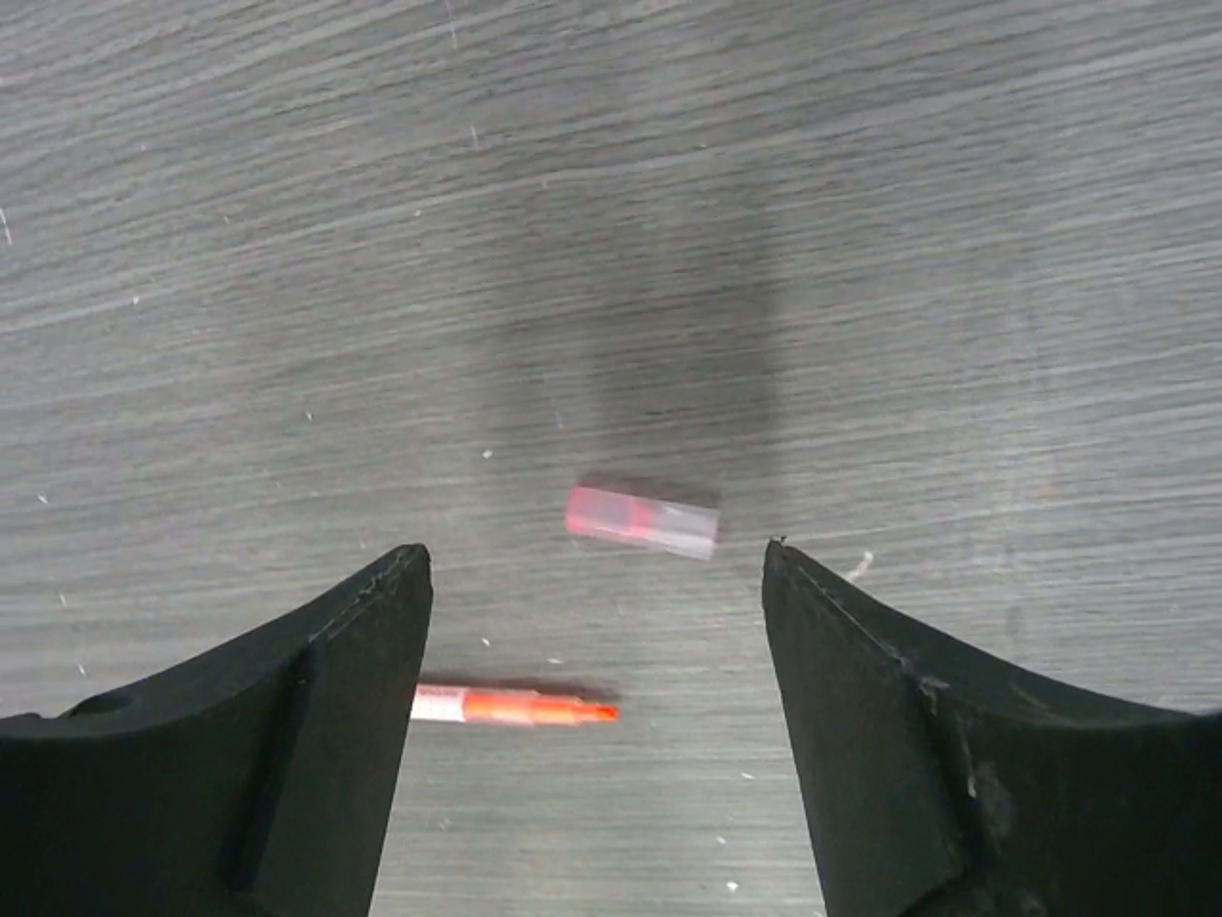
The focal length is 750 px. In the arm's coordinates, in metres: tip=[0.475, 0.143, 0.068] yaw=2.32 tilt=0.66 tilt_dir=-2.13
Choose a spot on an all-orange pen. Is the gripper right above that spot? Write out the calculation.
All-orange pen: pixel (440, 702)
Where the gripper would land: (626, 498)
Gap right in the image ≈ -0.057 m
Gap up in the image ≈ -0.067 m
Image right, in the arm's axes = (cos(yaw), sin(yaw)) = (cos(2.32), sin(2.32)) = (-0.681, 0.732)
Image up, in the arm's axes = (-sin(yaw), cos(yaw)) = (-0.732, -0.681)
Move = gap right × image right + gap up × image up = -0.057 × (-0.681, 0.732) + (-0.067) × (-0.732, -0.681) = (0.088, 0.004) m
Target = tip + move = (0.475, 0.143) + (0.088, 0.004) = (0.563, 0.147) m
Distance to move = √(0.088² + 0.004²) = 0.088 m
Lined up (within 0.02 m)? 0.088 ≥ 0.02, so no
